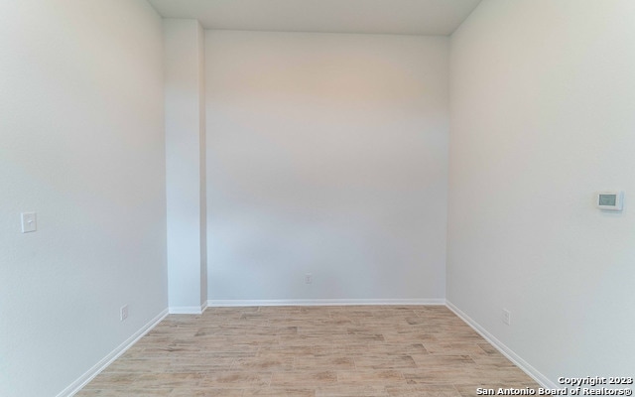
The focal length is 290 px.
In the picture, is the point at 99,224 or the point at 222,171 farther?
the point at 222,171

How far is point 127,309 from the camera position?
248cm

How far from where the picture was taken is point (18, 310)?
1.57 meters

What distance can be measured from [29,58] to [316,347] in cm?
279

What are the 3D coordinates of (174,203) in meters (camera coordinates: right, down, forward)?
(-1.58, 0.06, 3.14)

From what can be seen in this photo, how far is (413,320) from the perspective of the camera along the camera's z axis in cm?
304

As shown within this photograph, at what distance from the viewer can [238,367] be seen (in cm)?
220

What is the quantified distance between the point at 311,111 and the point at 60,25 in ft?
7.19

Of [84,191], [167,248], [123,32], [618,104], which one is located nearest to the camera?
[618,104]

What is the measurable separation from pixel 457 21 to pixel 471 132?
1.24 m

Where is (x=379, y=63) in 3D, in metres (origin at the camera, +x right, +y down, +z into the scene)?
(0.73, -1.60, 3.37)

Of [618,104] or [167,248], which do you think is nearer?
[618,104]

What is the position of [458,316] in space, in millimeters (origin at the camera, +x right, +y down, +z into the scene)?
(1547, 1287, 3121)

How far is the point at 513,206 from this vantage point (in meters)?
2.30

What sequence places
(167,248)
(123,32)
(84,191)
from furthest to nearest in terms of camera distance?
(167,248), (123,32), (84,191)

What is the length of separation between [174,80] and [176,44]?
0.39 metres

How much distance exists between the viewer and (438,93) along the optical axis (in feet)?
11.2

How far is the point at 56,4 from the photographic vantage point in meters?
1.81

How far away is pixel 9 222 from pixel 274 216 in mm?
2169

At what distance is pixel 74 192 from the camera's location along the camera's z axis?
77.0 inches

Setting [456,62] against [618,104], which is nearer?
[618,104]

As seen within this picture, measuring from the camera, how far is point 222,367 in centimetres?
220

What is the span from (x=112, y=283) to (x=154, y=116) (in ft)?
5.38
